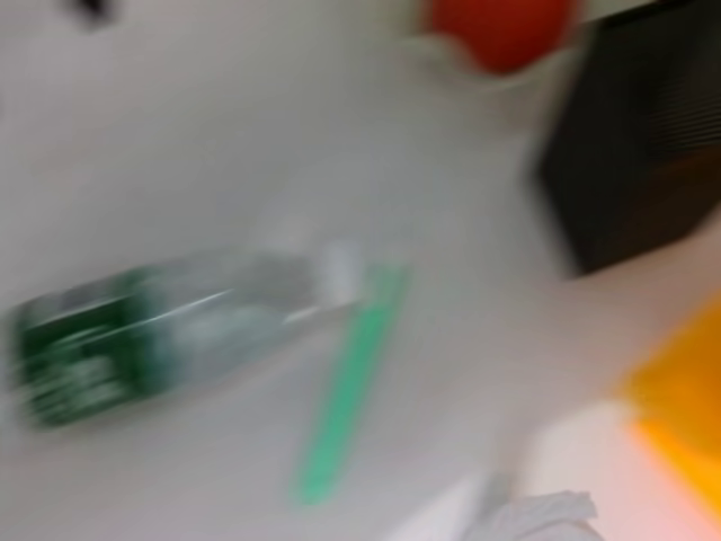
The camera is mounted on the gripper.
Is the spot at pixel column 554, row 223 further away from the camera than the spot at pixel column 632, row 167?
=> Yes
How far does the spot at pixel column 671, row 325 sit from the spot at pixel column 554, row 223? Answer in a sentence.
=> From the spot at pixel column 554, row 223 to the spot at pixel column 671, row 325 it is 3.0 in.
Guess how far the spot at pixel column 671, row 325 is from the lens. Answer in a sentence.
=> In camera coordinates, the spot at pixel column 671, row 325 has a depth of 13.4 in.
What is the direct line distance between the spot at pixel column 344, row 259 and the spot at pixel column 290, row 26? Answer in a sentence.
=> Taking depth into account, the spot at pixel column 344, row 259 and the spot at pixel column 290, row 26 are 6.4 in apart.
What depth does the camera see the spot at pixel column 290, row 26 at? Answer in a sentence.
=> From the lens, the spot at pixel column 290, row 26 is about 16.8 in away.
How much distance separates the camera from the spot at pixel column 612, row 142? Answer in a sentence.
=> The spot at pixel column 612, row 142 lies at roughly 11.6 in from the camera.
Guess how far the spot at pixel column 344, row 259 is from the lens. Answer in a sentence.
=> The distance between the lens and the spot at pixel column 344, row 259 is 14.3 in.
